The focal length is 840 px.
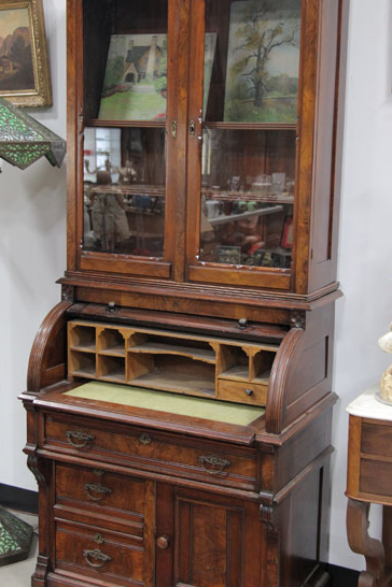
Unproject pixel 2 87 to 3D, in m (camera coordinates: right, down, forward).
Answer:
(-0.84, -0.89, 3.65)

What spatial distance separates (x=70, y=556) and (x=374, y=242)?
1612mm

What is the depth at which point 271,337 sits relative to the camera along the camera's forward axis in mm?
2825

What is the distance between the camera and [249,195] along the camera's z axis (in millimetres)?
2838

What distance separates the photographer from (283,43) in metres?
2.71

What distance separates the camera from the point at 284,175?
2767 mm

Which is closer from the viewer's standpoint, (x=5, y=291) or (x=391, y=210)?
(x=391, y=210)

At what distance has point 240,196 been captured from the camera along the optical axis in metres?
2.85

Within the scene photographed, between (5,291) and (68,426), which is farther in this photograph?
(5,291)

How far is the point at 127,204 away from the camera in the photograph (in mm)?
3061

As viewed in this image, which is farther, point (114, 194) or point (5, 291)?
point (5, 291)

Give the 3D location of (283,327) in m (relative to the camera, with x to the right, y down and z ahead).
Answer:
(0.30, 0.11, 2.84)

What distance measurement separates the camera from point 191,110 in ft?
9.35

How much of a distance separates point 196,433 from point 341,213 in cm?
97

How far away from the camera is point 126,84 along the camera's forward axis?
3.02 meters

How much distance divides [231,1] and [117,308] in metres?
1.16

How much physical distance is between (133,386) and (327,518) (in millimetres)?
902

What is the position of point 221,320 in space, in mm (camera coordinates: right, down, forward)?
(88, 95, 2933)

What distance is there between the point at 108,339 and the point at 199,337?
42cm

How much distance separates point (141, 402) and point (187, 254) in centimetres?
56

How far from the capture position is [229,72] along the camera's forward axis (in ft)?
9.24
